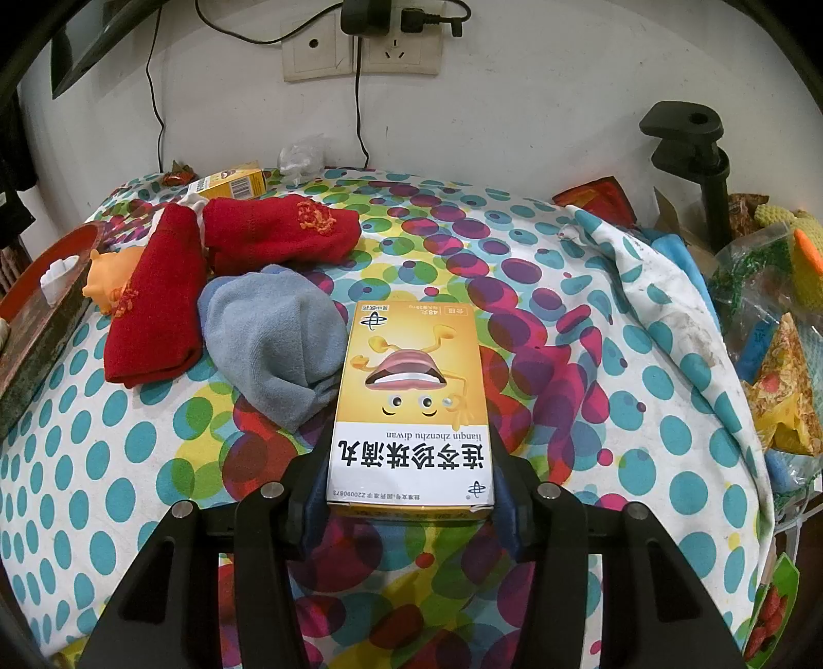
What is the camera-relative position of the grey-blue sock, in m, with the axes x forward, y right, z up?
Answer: (0.105, -0.049, 0.003)
